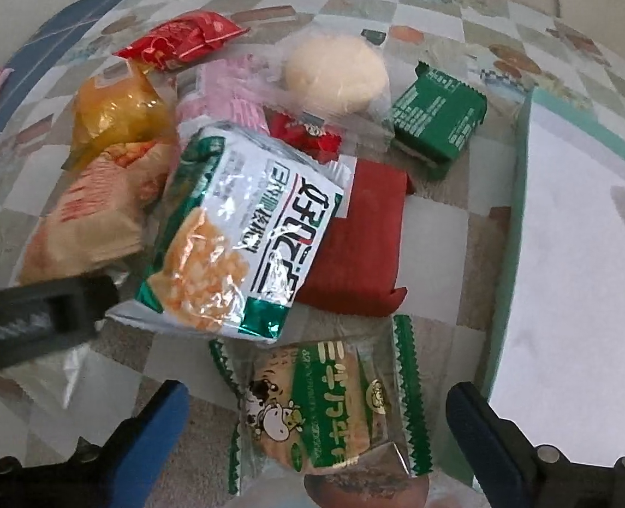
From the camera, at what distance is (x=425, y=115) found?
157 millimetres

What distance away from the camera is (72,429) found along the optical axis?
0.12 meters

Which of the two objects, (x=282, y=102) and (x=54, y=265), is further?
(x=282, y=102)

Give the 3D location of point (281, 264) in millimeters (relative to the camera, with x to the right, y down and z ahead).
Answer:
(-10, 3, 107)

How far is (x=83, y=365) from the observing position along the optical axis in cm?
13.5

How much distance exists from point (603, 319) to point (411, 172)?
13.9 centimetres

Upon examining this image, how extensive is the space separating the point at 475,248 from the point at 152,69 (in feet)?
0.88

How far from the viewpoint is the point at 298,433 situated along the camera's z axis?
104 millimetres

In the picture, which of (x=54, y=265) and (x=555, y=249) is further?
(x=555, y=249)

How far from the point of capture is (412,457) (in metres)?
0.11

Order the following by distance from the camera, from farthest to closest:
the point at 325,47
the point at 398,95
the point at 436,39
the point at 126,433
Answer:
the point at 436,39 → the point at 398,95 → the point at 325,47 → the point at 126,433

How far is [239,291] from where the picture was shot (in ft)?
0.32

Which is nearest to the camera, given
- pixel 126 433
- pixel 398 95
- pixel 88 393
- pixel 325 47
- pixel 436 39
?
pixel 126 433

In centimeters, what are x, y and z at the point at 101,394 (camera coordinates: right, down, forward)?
(-10.3, 6.5, 12.9)

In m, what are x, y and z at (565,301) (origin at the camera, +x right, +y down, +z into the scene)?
(0.132, 0.021, 0.137)

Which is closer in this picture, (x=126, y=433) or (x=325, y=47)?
(x=126, y=433)

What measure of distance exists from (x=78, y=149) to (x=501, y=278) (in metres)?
0.23

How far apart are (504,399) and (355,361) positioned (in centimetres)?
7.5

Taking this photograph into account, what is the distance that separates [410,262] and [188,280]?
0.10 metres

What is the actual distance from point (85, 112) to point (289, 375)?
18.0cm

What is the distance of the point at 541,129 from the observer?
0.593 ft

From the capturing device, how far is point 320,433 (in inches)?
4.11

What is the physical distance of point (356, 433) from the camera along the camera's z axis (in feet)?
0.34
